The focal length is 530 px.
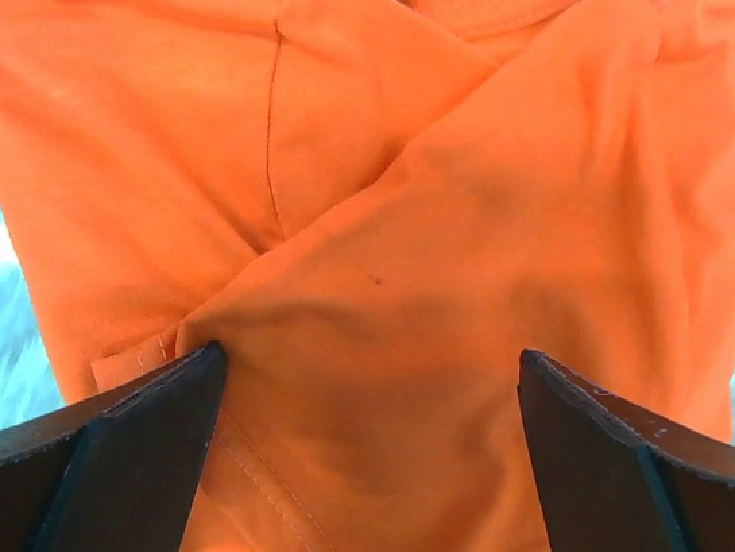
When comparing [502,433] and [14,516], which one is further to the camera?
[502,433]

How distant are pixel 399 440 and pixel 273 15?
124mm

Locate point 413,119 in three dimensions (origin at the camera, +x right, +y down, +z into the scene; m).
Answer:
(0.013, -0.045, 0.152)

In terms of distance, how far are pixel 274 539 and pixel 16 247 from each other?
105 mm

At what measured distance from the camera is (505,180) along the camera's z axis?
0.154 m

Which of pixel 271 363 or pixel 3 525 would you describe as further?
pixel 271 363

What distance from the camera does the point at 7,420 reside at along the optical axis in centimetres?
14.4

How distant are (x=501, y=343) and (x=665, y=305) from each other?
0.055 m

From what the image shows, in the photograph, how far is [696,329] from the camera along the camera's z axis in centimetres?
16.8

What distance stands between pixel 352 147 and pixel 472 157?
3.4 centimetres

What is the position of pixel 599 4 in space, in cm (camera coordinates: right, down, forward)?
(6.9, -8.1, 15.7)

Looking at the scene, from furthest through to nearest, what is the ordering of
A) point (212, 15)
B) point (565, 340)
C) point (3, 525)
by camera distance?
point (565, 340)
point (212, 15)
point (3, 525)

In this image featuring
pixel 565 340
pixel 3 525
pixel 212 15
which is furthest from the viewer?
pixel 565 340

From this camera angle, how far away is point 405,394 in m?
0.154

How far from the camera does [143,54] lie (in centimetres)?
14.1

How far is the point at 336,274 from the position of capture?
14.6 cm

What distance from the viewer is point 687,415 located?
17.0 centimetres

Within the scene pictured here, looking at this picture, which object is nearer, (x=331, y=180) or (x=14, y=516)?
(x=14, y=516)

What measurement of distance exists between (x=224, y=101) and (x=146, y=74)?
20mm

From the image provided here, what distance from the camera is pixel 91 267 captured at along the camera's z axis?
138 mm

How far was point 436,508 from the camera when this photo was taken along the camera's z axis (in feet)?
0.522

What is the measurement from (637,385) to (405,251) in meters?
0.088

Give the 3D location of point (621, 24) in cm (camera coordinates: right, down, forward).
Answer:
(7.6, -7.5, 15.7)
